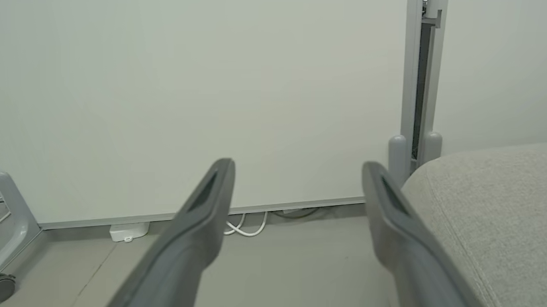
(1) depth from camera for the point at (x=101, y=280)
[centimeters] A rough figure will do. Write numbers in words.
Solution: Seventy-nine centimetres
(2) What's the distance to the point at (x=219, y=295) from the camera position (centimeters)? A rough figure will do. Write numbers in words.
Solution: Seventy centimetres
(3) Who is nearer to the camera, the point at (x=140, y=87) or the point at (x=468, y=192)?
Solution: The point at (x=468, y=192)
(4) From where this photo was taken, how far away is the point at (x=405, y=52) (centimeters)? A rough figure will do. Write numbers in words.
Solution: Sixty-three centimetres
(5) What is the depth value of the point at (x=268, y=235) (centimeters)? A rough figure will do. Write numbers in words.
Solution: Eighty-four centimetres
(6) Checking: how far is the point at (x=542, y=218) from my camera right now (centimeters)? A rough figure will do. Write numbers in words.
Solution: Twenty-eight centimetres
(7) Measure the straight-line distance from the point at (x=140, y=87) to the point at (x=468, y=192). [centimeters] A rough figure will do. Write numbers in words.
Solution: Sixty-four centimetres
